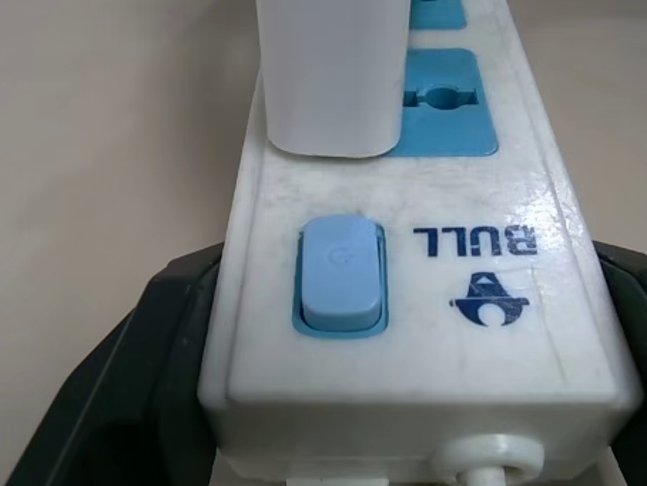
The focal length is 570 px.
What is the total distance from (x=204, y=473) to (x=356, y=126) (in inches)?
2.12

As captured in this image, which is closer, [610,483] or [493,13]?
[610,483]

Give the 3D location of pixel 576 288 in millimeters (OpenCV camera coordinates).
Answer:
(35, 6, 76)

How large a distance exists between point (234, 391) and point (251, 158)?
4.3 centimetres

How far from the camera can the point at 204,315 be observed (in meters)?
0.08

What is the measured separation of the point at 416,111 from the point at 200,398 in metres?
0.06

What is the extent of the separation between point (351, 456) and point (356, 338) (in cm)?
2.0

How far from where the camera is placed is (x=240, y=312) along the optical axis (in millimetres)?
76

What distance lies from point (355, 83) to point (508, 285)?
0.118 ft

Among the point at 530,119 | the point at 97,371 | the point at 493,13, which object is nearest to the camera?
the point at 97,371

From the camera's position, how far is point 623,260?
0.08 metres

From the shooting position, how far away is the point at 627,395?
0.07 meters

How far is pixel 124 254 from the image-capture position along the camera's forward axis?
0.12 m

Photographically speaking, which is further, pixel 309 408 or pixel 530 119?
pixel 530 119

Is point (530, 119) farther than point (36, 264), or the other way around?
point (36, 264)

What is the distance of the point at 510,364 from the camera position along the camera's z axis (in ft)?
0.23

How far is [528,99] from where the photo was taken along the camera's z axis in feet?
0.34

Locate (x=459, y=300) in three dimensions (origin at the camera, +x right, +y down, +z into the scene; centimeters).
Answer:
(1.9, 0.8, 7.6)

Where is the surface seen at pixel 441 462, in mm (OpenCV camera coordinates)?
(16, 30, 77)

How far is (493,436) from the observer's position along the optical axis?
7.2cm

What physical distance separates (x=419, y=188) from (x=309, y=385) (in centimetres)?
3.7

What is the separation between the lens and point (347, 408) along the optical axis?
2.74 inches

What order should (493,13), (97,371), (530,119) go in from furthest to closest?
(493,13)
(530,119)
(97,371)
